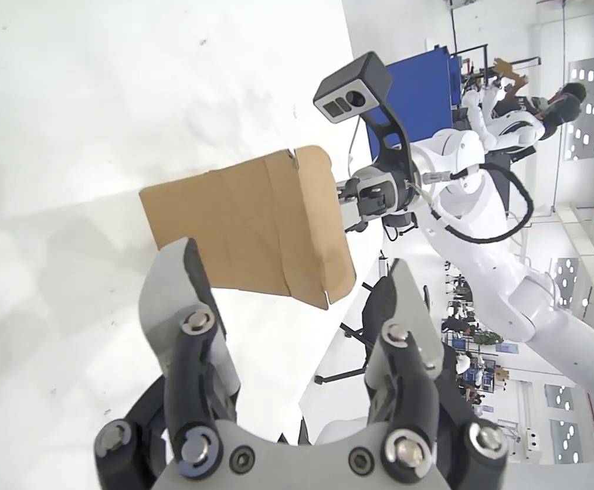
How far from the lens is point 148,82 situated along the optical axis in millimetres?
231

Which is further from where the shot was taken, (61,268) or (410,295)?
(61,268)

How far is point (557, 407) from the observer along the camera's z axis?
16.242 feet

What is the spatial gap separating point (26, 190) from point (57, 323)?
83 millimetres

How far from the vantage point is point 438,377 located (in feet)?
0.266

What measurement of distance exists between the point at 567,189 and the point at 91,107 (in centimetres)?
772.9

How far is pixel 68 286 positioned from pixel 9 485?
122mm

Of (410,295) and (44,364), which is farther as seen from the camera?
(44,364)

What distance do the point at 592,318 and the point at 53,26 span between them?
7.455 m

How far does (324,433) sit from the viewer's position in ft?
1.508

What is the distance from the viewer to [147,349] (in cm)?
21.8

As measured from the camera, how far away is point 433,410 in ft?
0.214

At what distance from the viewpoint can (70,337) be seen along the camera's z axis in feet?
0.576

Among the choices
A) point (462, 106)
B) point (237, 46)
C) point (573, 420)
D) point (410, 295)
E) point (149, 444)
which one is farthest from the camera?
point (573, 420)

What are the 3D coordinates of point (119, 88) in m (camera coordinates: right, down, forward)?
(-0.133, -0.117, 0.211)

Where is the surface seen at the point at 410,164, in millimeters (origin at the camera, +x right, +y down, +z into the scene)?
(118, -84, 296)

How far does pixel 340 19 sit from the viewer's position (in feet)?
1.822

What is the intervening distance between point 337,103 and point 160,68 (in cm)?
15.5

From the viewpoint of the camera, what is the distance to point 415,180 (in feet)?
0.995

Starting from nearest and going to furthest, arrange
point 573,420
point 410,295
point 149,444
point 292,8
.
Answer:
point 149,444 → point 410,295 → point 292,8 → point 573,420

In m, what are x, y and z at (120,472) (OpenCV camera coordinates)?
(-0.042, 0.053, 0.060)

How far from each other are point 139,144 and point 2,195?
0.097 m

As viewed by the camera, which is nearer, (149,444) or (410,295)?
(149,444)
